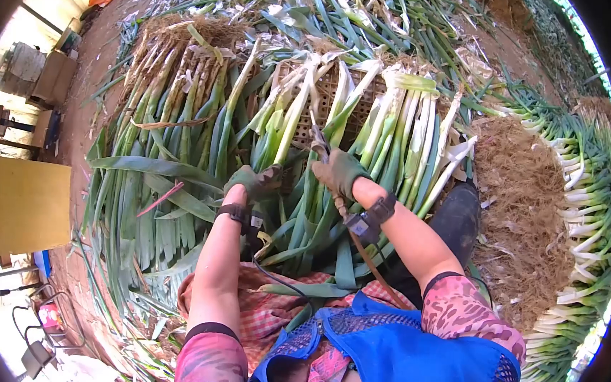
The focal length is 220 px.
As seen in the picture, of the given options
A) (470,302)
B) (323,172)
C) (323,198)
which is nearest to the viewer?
(470,302)

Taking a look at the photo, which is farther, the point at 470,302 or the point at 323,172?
the point at 323,172

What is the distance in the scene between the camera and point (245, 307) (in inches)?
14.22

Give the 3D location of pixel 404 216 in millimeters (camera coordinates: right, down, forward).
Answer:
(165, 41, 340)

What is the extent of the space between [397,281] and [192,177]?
1.752ft

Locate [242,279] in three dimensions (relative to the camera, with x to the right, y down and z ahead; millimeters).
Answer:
(-126, 177, 404)

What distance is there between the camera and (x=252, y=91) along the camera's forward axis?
588mm

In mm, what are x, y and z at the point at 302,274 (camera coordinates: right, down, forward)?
(-8, 206, 521)

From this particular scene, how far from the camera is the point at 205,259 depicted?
31.9cm

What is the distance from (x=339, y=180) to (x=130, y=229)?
1.708 ft

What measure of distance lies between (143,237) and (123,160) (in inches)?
8.41

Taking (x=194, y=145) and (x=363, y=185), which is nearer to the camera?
(x=363, y=185)

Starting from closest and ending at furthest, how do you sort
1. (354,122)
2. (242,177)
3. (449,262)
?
(449,262) → (242,177) → (354,122)

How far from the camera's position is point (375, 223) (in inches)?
14.41

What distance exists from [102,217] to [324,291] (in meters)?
0.659

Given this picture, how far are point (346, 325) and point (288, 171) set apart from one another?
0.409m

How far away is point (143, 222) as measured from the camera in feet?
1.510

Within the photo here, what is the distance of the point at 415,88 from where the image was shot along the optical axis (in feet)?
1.790

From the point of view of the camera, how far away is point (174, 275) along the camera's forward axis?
1.715 ft

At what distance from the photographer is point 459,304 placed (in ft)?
0.646

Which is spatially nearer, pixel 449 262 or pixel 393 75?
pixel 449 262

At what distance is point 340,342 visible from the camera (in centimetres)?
21.2

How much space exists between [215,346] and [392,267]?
1.193ft
